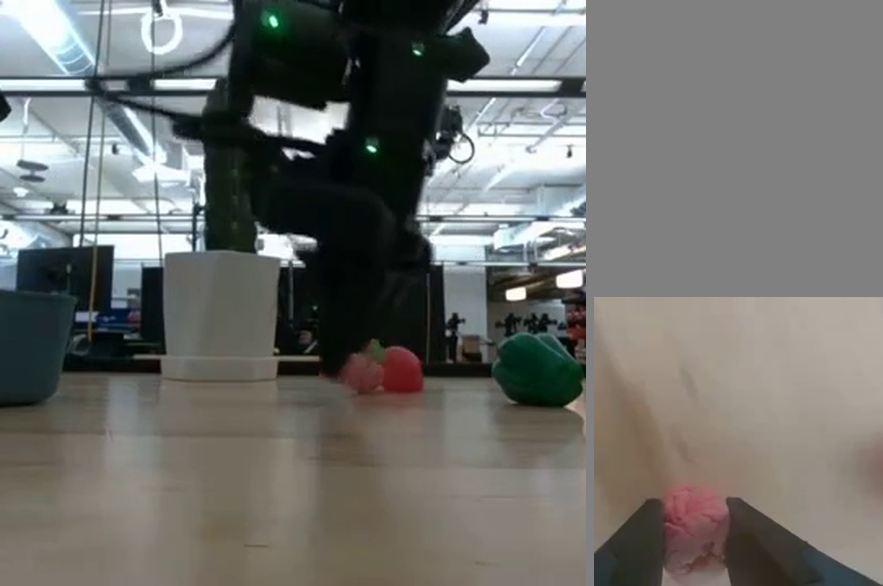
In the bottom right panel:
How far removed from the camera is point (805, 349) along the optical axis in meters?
0.132

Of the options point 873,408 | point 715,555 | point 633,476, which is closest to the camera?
point 715,555

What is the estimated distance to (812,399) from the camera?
13.4cm

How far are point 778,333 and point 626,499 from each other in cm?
7.5

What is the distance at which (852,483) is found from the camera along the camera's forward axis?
14.1cm

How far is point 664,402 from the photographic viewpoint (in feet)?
0.394

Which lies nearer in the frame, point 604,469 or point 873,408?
point 604,469

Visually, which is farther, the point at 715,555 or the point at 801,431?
the point at 801,431

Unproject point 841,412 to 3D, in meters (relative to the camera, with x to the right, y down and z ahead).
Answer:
(0.034, -0.010, 0.138)

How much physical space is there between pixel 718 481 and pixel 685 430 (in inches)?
0.83

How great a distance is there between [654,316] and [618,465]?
0.050 meters

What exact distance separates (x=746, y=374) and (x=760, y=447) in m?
0.025

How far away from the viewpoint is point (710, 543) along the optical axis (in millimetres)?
95

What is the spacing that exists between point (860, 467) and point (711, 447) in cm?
5.4

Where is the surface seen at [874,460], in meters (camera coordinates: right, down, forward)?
(0.047, 0.007, 0.143)

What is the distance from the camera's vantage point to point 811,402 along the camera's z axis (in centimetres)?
13.4

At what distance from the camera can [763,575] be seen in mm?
76

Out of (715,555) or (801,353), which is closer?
(715,555)

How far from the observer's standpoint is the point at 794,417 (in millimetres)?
133

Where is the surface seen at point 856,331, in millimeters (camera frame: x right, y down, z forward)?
(39, -37, 136)

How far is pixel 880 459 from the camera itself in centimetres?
14.3

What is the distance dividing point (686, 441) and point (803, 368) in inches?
1.83

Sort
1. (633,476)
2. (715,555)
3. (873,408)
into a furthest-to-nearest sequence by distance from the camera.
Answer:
(873,408), (633,476), (715,555)
